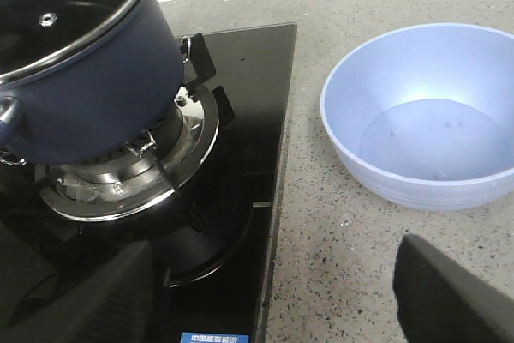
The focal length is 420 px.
The sideways correction needed to align the end effector with the pot seen at (92, 62) is 0.114 meters to the left.
In the pointing direction, the distance still to close between the jaws and the pot seen at (92, 62) is 0.170 meters.
